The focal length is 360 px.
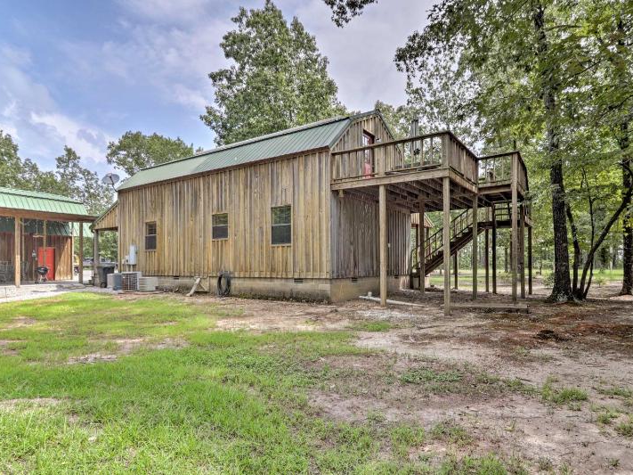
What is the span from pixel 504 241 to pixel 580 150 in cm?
2133

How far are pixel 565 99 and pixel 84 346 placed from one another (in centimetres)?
782

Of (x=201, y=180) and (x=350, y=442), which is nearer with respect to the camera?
(x=350, y=442)

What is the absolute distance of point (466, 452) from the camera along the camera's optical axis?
8.27 feet

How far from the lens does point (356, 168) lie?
12102 millimetres

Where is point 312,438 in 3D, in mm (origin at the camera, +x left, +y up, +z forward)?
(29, -1485, 2682)

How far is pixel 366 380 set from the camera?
160 inches

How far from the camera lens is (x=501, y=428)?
2905 millimetres

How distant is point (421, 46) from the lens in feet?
17.9

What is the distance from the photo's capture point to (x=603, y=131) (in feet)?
21.7

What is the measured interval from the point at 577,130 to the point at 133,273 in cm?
1539

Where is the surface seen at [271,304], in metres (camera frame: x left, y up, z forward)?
(1.38, -2.02, 10.92)

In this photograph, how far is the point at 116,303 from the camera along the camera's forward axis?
10774mm

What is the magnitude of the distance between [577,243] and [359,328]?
34.4 feet

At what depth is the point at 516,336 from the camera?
21.0ft

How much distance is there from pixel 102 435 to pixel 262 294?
9.68 meters

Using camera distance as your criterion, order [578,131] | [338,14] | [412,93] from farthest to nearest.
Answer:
1. [412,93]
2. [578,131]
3. [338,14]

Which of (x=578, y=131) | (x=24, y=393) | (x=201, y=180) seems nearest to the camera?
(x=24, y=393)

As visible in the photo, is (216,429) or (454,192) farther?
(454,192)

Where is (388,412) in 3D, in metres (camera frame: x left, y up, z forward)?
(-0.64, -1.55, 3.22)

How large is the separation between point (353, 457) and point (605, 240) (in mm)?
16208

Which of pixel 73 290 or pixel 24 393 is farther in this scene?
pixel 73 290

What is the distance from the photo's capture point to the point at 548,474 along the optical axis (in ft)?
7.43
